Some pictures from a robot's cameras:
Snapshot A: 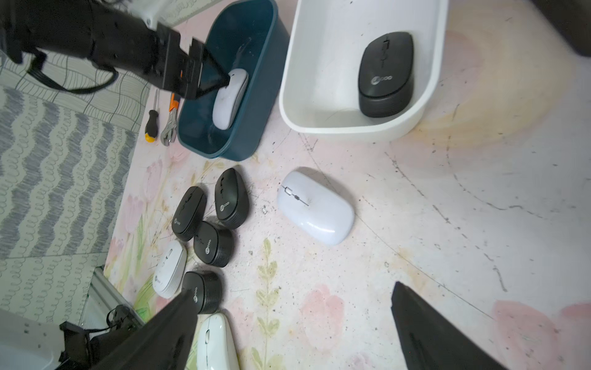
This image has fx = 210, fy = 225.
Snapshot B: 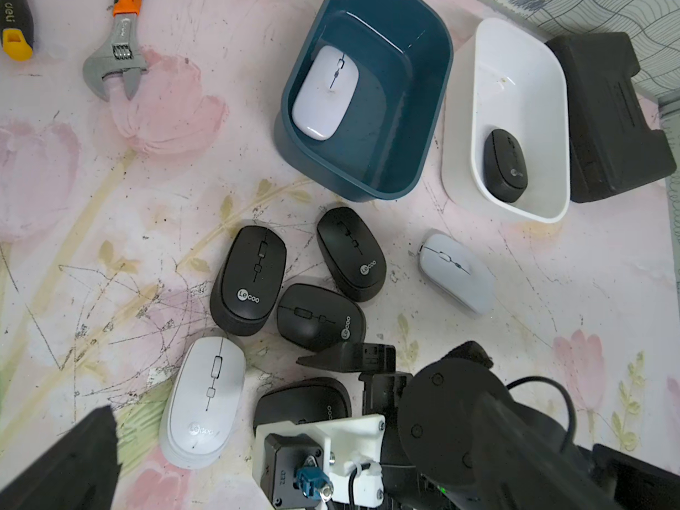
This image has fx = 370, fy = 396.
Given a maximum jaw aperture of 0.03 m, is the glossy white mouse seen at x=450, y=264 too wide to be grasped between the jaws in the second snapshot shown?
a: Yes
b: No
a: Yes
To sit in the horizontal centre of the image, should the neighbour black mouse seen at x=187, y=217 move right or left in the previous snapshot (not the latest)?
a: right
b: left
a: right
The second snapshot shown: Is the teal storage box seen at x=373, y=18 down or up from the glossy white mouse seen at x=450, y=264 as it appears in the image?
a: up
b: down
a: up
